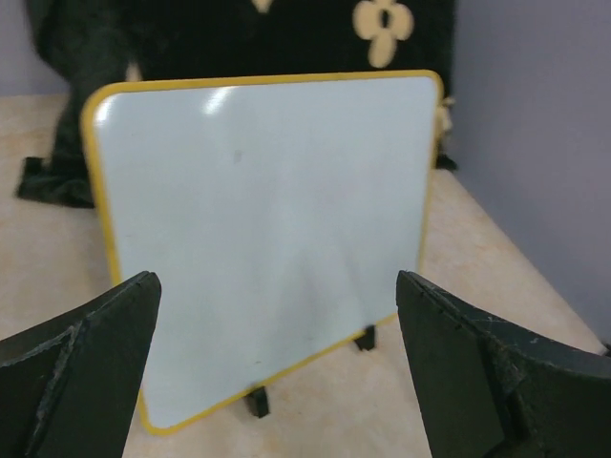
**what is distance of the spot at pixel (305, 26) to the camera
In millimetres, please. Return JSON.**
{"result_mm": 458}

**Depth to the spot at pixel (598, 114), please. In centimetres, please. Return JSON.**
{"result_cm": 67.0}

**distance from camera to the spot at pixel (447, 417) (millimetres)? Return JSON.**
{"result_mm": 106}

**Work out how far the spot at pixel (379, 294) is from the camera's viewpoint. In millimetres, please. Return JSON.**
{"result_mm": 475}

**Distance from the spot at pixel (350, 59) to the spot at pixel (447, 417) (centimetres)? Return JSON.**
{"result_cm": 47.7}

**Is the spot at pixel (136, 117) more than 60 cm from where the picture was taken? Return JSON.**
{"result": false}

